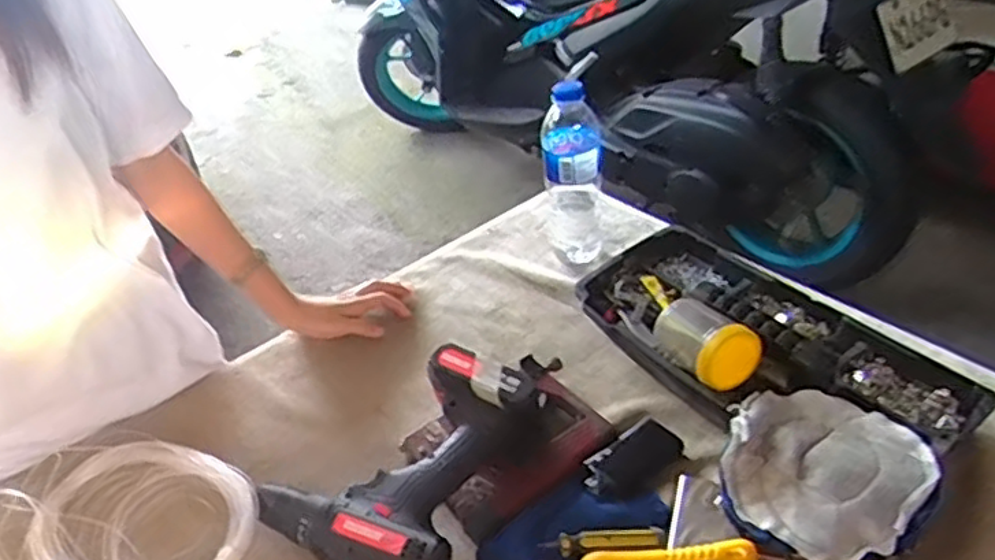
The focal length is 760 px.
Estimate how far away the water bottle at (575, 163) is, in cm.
86.4
